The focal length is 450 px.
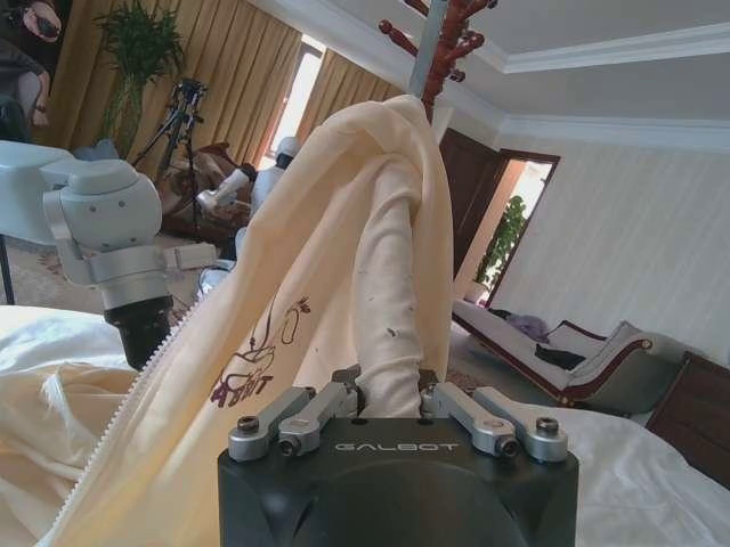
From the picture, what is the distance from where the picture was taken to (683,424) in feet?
8.588

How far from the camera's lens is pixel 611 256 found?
381.4cm

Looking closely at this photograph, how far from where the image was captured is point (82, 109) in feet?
13.479

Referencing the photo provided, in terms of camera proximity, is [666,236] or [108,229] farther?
[666,236]

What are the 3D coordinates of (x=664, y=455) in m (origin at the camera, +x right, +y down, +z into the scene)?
(0.922, 0.539, 1.339)

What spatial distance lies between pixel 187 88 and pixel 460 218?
336.6 centimetres

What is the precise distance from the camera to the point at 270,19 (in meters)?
4.443

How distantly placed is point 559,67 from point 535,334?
2213mm

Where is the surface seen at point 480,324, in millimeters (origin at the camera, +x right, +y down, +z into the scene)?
(1063, 411, 3924)

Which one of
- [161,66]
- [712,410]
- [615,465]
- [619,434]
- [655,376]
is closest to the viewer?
[615,465]

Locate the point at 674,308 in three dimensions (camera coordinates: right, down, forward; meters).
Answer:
(2.340, 0.228, 3.286)

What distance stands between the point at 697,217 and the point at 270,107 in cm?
398.0

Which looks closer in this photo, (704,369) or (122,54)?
(704,369)

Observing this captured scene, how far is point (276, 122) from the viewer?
479.9 centimetres

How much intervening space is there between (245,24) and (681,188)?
4.179 meters

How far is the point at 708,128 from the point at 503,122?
7.612 ft

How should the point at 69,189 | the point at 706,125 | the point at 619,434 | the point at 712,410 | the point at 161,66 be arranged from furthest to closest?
the point at 161,66 → the point at 706,125 → the point at 712,410 → the point at 619,434 → the point at 69,189

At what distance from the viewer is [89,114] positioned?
413.8cm

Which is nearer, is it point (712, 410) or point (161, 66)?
point (712, 410)

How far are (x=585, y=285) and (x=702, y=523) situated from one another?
10.653 ft

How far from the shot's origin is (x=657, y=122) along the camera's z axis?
3.743m

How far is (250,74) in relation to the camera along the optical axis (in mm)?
4536

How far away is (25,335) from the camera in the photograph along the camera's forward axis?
0.666 meters
